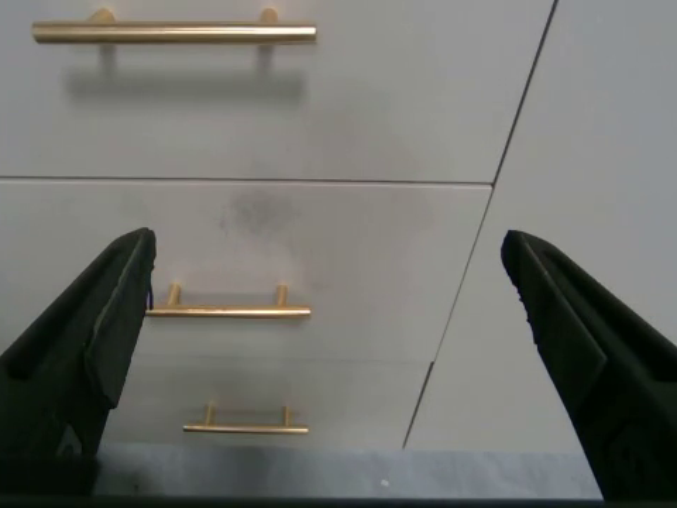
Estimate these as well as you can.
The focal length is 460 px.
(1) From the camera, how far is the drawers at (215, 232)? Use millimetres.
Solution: 377 millimetres
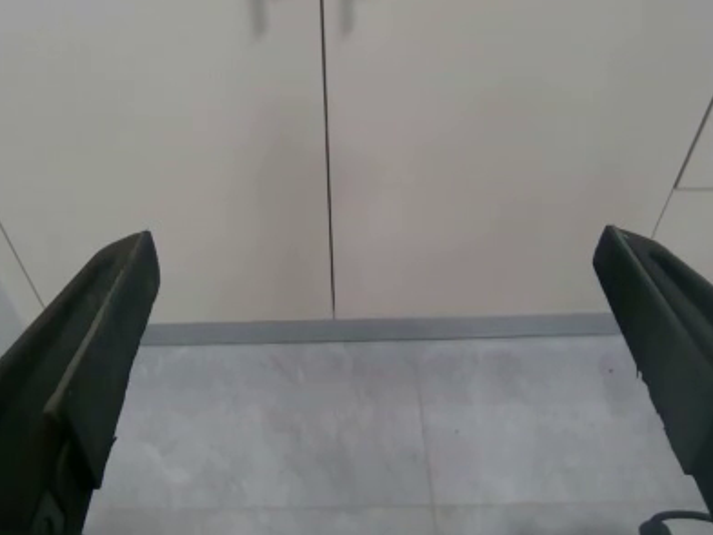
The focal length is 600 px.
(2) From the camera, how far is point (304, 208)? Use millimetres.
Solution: 749 millimetres
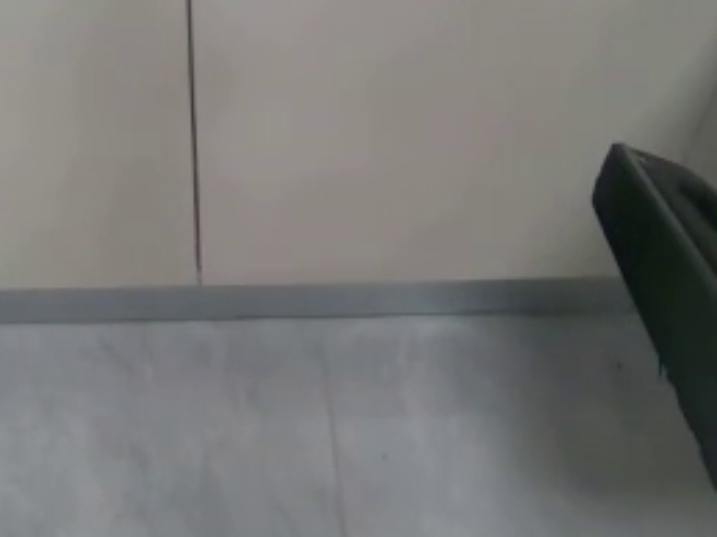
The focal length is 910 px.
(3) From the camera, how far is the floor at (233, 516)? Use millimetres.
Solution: 842 millimetres
